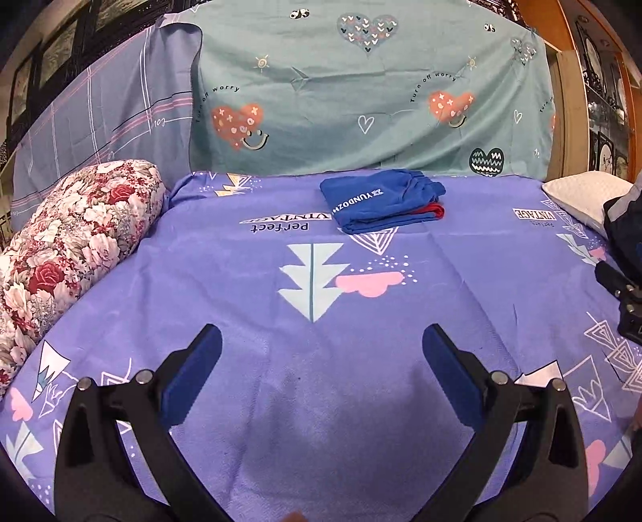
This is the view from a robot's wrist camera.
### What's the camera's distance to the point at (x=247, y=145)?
60.2 centimetres.

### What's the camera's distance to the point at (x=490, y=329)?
21.2 centimetres.

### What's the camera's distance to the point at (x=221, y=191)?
57.9 centimetres.

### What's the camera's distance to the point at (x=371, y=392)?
18.0 centimetres.

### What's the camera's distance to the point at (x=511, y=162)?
60.6 centimetres.

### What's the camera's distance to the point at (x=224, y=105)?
52.7 centimetres.

